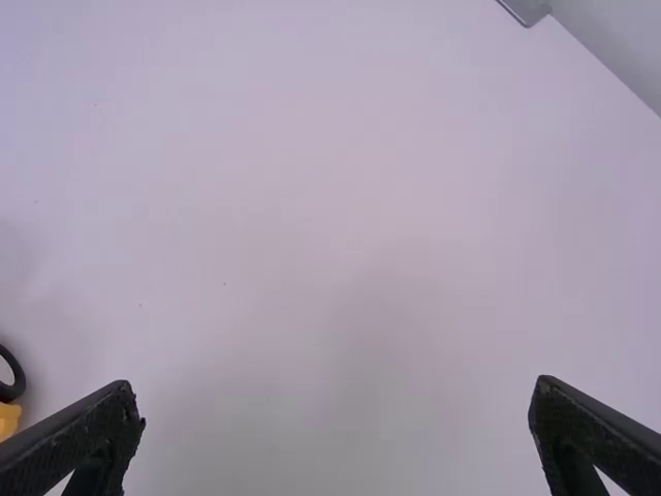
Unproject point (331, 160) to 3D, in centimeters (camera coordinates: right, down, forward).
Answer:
(0.0, -5.0, 22.0)

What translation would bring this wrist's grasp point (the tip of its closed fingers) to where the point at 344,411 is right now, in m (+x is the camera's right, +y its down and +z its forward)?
(0.005, 0.036, 0.086)

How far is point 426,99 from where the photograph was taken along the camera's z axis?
247 mm

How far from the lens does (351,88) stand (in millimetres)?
238

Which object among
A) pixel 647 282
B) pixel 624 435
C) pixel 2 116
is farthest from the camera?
pixel 647 282

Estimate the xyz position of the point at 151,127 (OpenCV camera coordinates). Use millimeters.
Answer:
(-91, -63, 203)

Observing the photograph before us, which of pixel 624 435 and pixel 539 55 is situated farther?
pixel 539 55

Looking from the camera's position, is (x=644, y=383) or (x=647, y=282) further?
(x=647, y=282)

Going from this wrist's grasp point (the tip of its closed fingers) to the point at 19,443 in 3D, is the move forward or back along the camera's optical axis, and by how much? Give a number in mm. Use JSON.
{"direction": "back", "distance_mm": 30}

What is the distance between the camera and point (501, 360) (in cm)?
20.5

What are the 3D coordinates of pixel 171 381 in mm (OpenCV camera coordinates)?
(-68, 54, 170)

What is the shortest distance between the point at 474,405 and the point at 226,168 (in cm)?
16.9

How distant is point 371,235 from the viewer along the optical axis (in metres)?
0.211

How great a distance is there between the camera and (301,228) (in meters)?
0.204

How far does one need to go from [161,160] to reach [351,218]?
0.325 ft

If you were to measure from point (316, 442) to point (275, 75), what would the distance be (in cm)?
19.2

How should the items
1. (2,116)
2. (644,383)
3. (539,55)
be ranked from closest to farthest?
(2,116) < (644,383) < (539,55)

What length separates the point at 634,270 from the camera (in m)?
0.242

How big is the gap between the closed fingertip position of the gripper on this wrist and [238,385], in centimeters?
9.3

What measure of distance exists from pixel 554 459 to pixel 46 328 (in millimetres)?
185

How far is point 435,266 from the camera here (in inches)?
8.40

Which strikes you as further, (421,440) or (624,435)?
(421,440)

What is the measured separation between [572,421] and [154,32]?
0.836ft

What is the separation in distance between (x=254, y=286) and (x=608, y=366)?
0.637 ft

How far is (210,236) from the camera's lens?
0.193 meters

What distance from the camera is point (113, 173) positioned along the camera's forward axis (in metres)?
0.192

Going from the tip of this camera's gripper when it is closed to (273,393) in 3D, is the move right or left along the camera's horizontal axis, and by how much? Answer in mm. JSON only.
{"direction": "left", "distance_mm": 26}
